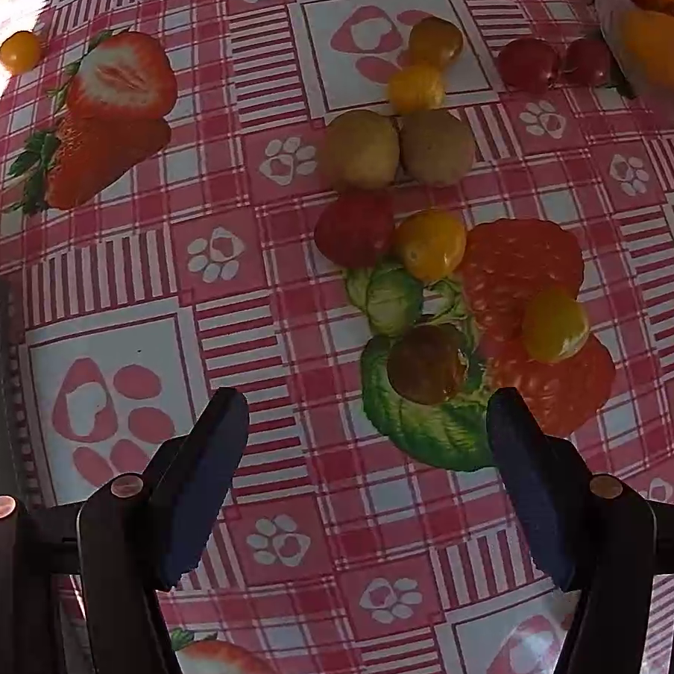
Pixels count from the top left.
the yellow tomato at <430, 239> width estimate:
21 mm
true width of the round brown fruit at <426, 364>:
22 mm
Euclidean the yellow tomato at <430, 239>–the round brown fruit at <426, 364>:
36 mm
